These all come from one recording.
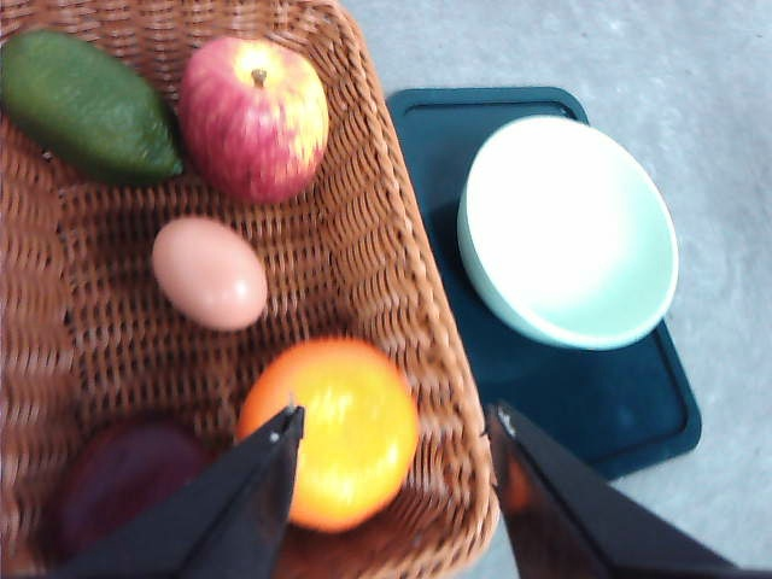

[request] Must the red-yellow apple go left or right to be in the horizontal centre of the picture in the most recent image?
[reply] Right.
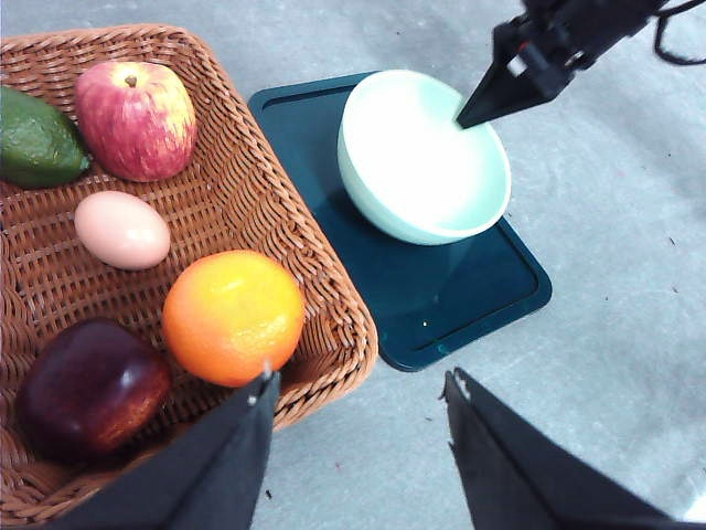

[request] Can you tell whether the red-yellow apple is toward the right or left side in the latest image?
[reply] Left.
